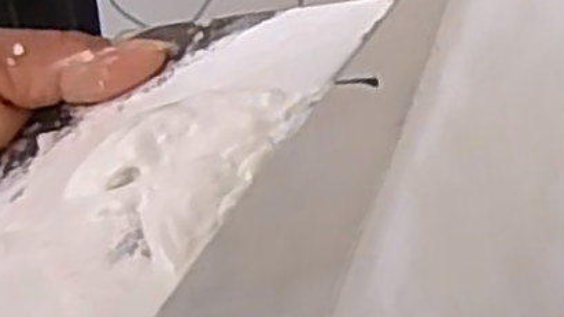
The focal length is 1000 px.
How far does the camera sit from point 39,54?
0.288m

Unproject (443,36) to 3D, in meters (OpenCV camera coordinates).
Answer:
(0.195, -0.147, 1.223)

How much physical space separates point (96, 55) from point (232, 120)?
0.057 m

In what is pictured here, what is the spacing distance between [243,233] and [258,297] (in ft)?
0.817

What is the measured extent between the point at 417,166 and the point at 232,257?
631mm

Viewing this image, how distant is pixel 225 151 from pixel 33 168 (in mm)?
69

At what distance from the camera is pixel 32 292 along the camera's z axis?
23.5 cm

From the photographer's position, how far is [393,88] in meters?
1.376

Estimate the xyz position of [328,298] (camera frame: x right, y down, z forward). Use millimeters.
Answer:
(93, 282, 2016)

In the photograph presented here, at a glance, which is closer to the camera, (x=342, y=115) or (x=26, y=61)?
(x=26, y=61)

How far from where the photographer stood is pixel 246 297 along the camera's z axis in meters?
2.052

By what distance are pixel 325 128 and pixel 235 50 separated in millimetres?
1169

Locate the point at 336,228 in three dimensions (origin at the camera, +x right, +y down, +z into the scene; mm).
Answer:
(99, 127, 1815)

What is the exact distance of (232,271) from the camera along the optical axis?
6.504 feet

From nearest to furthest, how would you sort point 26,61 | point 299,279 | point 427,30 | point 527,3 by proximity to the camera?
point 26,61 → point 527,3 → point 427,30 → point 299,279

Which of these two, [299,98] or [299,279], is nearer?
[299,98]

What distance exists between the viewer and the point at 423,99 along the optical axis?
4.392 feet

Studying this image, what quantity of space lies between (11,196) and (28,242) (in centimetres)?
2.7

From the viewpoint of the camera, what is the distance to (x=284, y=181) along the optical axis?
5.465 ft

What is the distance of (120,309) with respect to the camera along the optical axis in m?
0.220

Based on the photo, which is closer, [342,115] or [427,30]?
[427,30]

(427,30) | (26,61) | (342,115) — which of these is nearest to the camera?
(26,61)

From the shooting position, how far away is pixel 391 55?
4.299 feet
